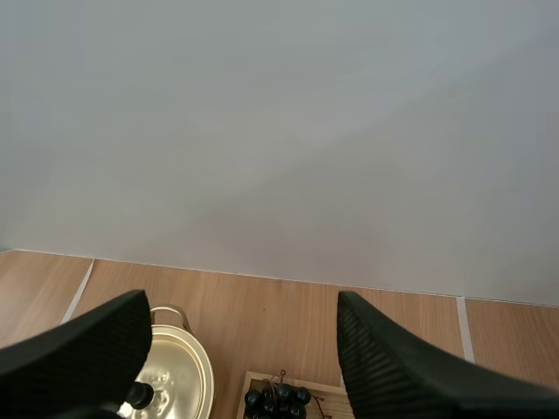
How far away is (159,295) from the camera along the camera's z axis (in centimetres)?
55.9

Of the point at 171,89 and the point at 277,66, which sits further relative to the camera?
the point at 171,89

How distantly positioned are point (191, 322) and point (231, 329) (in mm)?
66

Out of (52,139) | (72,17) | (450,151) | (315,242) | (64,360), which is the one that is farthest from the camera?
(315,242)

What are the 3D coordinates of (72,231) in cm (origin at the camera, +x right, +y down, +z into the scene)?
(-33.3, 3.0, 53.6)

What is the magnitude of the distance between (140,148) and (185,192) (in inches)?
2.91

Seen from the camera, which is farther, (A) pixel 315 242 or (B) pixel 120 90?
(A) pixel 315 242

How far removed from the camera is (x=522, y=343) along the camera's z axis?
45.6 cm

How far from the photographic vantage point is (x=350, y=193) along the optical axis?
13.95 inches

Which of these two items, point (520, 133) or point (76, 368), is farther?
point (520, 133)

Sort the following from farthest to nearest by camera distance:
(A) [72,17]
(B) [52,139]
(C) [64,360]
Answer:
(B) [52,139] > (A) [72,17] > (C) [64,360]

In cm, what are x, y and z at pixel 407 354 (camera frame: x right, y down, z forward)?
(2.6, 3.0, 7.1)

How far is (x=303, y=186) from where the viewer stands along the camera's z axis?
35.7 cm

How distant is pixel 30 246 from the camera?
0.617 m

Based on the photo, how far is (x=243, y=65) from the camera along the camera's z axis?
253 mm

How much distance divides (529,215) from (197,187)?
0.351m

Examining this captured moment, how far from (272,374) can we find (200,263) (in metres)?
0.207

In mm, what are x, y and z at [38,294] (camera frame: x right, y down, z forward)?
(-419, 141, 577)

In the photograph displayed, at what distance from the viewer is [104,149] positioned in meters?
0.360

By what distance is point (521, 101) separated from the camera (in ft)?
0.793

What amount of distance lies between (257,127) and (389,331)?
0.812 ft

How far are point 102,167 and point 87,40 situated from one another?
16.2 centimetres

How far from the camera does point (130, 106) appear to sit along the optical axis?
303 millimetres
